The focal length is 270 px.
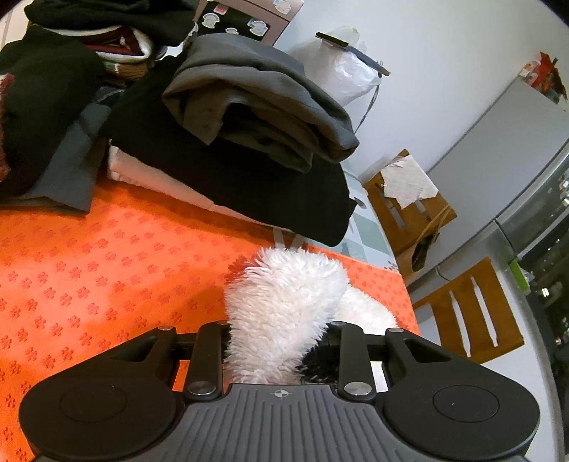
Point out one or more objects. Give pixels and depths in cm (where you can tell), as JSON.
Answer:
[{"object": "fluffy white garment", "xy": [281, 313]}, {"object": "orange tablecloth", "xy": [89, 277], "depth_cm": 19.4}]

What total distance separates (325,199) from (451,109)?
120.8cm

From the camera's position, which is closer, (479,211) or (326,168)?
(326,168)

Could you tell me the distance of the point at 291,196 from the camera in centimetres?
30.1

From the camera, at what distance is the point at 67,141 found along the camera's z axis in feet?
0.669

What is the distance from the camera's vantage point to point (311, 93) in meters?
0.189

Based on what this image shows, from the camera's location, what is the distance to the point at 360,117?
41.21 inches

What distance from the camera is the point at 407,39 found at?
74.4 cm

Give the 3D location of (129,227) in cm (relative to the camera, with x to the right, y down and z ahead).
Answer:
(-16.1, -2.0, 25.0)

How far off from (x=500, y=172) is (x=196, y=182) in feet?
4.297

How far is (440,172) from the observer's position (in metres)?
1.223

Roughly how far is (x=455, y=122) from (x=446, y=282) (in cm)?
82.1

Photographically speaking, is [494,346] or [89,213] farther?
[494,346]

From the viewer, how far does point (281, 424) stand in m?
0.049

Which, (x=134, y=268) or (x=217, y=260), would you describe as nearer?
(x=134, y=268)

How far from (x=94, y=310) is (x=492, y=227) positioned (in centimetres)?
132.8

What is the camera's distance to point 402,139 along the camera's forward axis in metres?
1.144

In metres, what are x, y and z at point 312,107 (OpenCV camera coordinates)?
(0.023, -0.105, 0.181)
